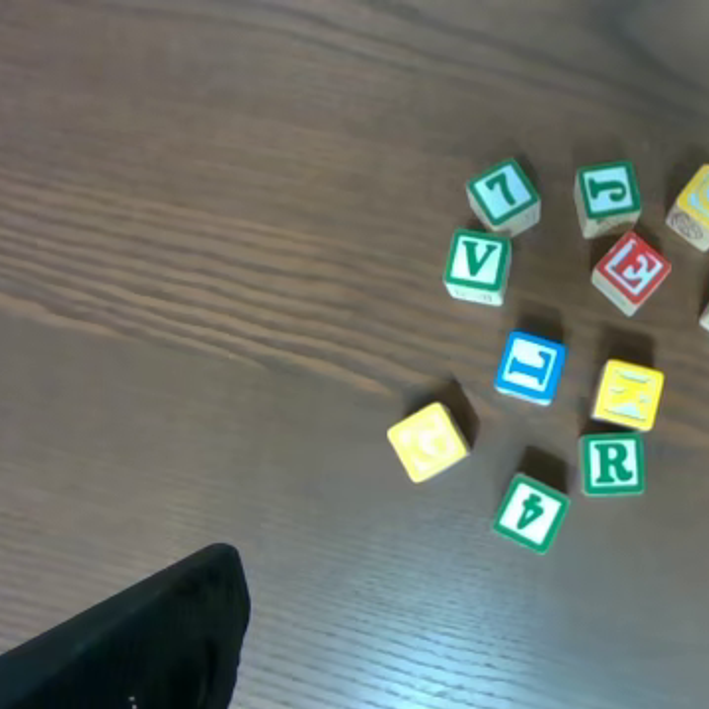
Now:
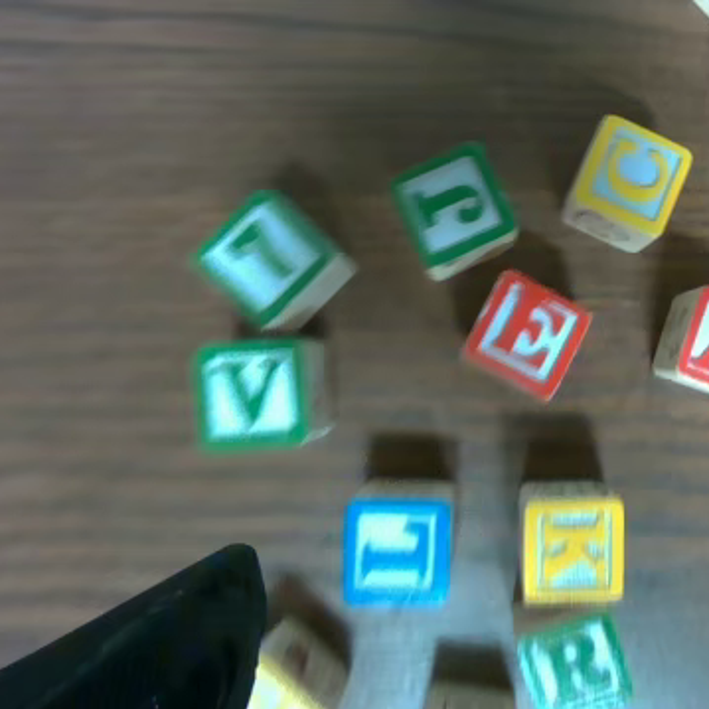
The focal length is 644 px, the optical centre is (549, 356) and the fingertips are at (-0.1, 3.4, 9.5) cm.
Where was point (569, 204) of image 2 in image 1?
[672, 208]
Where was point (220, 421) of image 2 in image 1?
[457, 269]
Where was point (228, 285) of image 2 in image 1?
[482, 201]
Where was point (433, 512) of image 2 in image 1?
[556, 349]
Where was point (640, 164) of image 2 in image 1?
out of view
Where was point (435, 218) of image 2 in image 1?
[597, 194]
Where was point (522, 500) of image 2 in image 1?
[604, 366]
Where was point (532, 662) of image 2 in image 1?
[587, 452]
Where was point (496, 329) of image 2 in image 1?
[616, 260]
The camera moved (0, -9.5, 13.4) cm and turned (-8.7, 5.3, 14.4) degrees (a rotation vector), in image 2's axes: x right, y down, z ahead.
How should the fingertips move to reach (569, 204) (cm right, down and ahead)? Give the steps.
In image 1: (672, 208)
Lens distortion: small
Corrected for the turn = (672, 208) rotated by (8.7, -5.3, -14.4) degrees = (562, 84)
Disparity in y = 84 - 204 = -120 px
Pixels from centre = 84 - 356 = -272 px
Depth = (focal length * move down - pixels from centre * move ahead) / disparity = (644 * (-9.5) - (-272) * 13.4) / (-120) = (-6118 - (-3644.8)) / (-120) = -2473.2 / (-120) = 20.6 cm
Right of the camera = (x - centre x) * depth / focal length = (569 - 549) * 20.6 / 644 = 0.6 cm
Down from the camera = (y - centre y) * depth / focal length = (204 - 356) * 20.6 / 644 = -4.9 cm
Offset = (right, down, depth) - fingertips = (0.6, -4.9, 20.6) - (-0.1, 3.4, 9.5) = (0.7, -8.3, 11.1) cm
Between the fingers? no
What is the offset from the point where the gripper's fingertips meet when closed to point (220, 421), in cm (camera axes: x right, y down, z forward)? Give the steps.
In image 1: (457, 269)
Lens distortion: small
Corrected for the turn = (457, 269) rotated by (8.7, -5.3, -14.4) degrees = (359, 200)
Disparity in y = 200 - 421 = -221 px
Pixels from centre = 200 - 356 = -156 px
Depth = (focal length * move down - pixels from centre * move ahead) / disparity = (644 * (-9.5) - (-156) * 13.4) / (-221) = (-6118 - (-2090.4)) / (-221) = -4027.6 / (-221) = 18.2 cm
Right of the camera = (x - centre x) * depth / focal length = (220 - 549) * 18.2 / 644 = -9.3 cm
Down from the camera = (y - centre y) * depth / focal length = (421 - 356) * 18.2 / 644 = 1.8 cm
Offset = (right, down, depth) - fingertips = (-9.3, 1.8, 18.2) - (-0.1, 3.4, 9.5) = (-9.2, -1.6, 8.7) cm
Between the fingers? no
